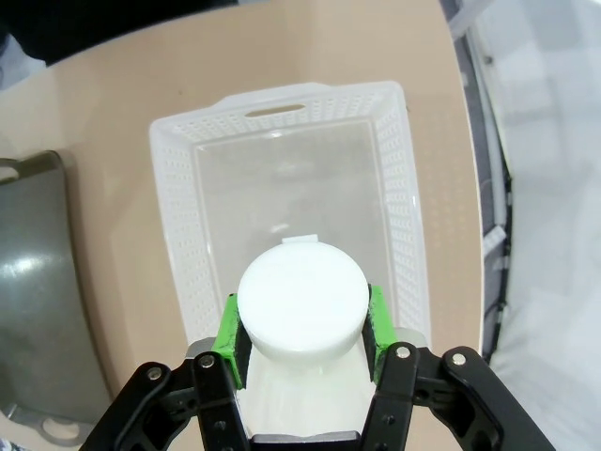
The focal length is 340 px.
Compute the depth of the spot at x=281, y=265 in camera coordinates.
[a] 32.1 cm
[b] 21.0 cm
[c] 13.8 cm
[c]
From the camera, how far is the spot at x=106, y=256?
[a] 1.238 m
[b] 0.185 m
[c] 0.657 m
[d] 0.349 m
[d]
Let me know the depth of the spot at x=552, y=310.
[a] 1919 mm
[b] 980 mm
[b]
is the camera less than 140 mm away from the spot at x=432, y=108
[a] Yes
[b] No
[b]
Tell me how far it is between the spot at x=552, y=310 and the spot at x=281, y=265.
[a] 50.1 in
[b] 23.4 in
[a]
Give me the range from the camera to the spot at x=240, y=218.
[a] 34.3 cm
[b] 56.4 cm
[a]
